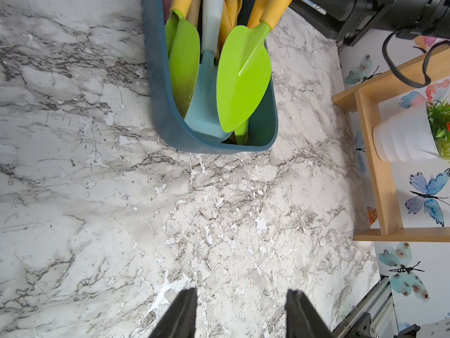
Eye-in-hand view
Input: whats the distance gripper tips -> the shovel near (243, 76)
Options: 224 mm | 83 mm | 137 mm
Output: 224 mm
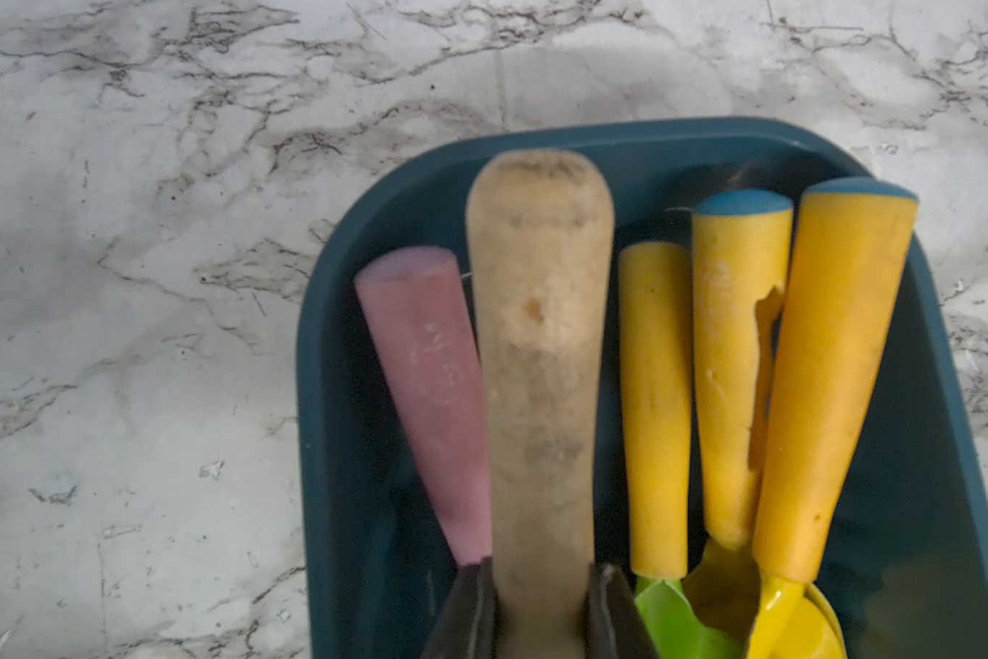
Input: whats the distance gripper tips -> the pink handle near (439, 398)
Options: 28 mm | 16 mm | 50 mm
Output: 50 mm
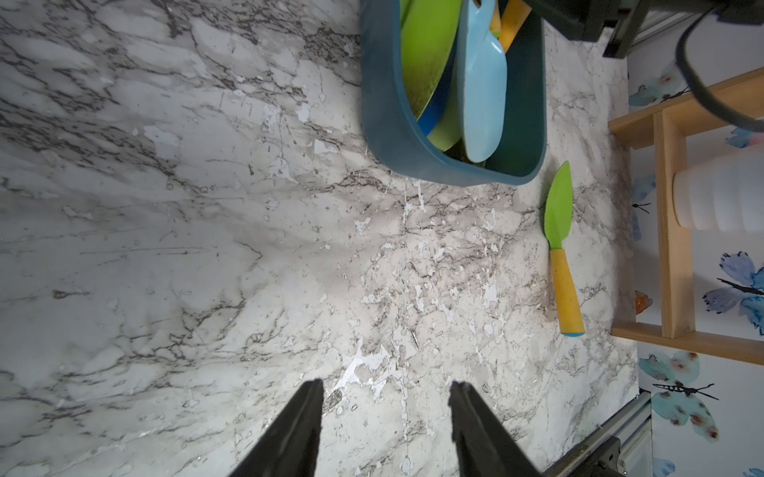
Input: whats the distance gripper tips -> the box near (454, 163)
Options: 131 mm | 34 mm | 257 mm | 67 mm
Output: 131 mm
